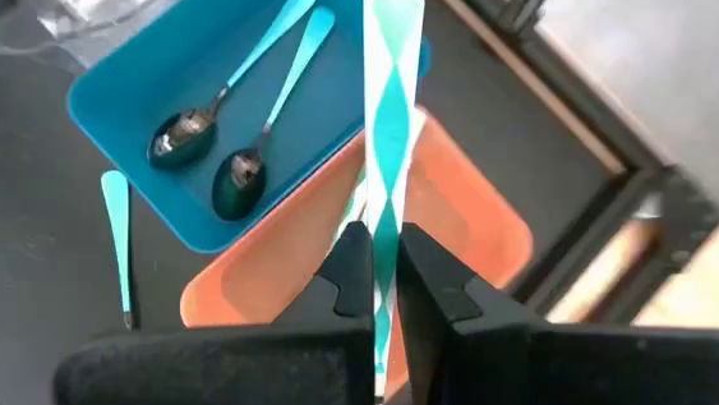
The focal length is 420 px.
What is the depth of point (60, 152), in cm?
28.9
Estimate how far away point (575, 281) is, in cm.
31.3
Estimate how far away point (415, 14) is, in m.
0.080
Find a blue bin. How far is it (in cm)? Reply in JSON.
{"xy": [166, 73], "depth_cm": 28.1}
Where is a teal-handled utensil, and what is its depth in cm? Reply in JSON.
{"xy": [239, 183], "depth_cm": 28.4}
